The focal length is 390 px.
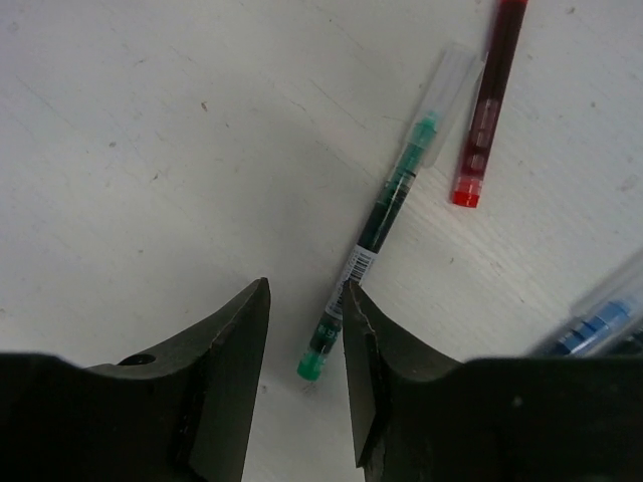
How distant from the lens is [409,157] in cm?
15.0

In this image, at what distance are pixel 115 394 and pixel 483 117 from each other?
0.147m

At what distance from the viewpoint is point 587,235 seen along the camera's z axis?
6.02 inches

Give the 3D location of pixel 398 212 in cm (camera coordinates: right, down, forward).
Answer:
(3.0, -1.4, 15.4)

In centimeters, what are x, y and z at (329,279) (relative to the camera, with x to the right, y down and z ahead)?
(0.3, 1.3, 16.2)

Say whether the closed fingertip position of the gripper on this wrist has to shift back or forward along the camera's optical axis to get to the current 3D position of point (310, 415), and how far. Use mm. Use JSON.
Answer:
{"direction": "forward", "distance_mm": 19}

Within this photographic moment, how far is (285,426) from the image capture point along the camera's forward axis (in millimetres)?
170

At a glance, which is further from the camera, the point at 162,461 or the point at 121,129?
the point at 121,129

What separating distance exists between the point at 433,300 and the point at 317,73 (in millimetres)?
102

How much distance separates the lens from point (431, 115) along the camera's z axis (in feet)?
0.493

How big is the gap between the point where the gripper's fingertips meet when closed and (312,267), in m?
0.016

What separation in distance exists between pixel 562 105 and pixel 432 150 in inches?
2.04

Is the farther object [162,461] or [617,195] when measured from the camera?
[617,195]

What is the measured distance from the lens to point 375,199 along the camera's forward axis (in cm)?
15.8

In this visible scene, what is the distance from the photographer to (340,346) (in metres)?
0.165

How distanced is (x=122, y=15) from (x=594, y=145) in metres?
0.195

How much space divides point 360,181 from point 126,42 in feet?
0.367

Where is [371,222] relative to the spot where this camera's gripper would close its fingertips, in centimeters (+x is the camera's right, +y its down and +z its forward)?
(2.5, -2.6, 0.4)

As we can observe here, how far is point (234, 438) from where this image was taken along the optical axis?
95 mm

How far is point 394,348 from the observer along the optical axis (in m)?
0.085

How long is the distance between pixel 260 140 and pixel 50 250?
105 mm

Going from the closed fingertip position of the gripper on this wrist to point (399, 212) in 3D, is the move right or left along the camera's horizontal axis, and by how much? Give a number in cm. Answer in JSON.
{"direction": "right", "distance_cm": 3.7}

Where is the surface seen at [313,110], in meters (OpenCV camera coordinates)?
(-0.003, -0.054, 0.157)

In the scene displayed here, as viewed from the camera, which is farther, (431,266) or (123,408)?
(431,266)

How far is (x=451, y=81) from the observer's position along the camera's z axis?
14.9cm
